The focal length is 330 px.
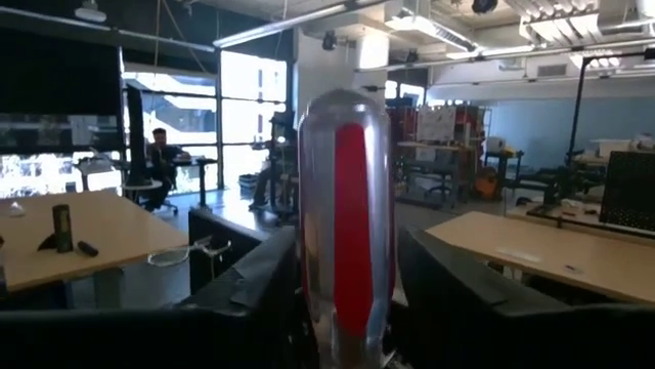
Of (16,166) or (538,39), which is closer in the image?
(16,166)

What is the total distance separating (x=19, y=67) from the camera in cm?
374.0

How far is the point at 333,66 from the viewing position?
5341mm

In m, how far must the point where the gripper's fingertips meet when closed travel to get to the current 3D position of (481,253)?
1.572

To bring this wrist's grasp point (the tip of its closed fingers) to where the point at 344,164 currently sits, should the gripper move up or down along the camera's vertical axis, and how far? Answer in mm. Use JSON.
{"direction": "up", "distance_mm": 23}

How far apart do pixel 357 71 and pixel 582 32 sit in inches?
120.49

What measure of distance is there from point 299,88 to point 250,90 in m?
0.743

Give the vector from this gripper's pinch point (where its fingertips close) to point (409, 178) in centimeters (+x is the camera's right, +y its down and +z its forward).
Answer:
(122.0, -7.0, 482.4)

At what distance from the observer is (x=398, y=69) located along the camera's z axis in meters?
5.292

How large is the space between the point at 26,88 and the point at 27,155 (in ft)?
2.482

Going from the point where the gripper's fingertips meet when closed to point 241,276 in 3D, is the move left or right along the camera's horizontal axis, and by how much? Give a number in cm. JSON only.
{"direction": "left", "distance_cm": 2.9}

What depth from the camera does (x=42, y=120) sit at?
12.611 feet

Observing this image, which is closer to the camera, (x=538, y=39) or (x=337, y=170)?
(x=337, y=170)

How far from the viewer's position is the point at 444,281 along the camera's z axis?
74 millimetres

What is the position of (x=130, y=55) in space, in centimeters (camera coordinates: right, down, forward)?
(-254.8, -164.1, 430.4)

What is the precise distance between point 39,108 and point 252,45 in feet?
9.109

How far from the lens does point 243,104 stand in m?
5.027

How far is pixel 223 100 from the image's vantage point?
4.894 metres

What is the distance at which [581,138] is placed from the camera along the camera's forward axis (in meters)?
4.584

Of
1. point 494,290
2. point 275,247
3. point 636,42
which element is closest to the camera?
point 494,290

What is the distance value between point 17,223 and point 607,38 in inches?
255.15

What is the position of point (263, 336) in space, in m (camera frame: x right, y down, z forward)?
(-0.013, 0.033, 0.070)

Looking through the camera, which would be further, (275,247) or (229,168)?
(229,168)

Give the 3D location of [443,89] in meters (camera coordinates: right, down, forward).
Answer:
(1.855, -1.464, 5.272)

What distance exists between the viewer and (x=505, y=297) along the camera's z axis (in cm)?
6.2

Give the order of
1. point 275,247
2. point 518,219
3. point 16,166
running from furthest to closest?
point 16,166 > point 518,219 > point 275,247

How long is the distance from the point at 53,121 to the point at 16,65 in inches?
26.84
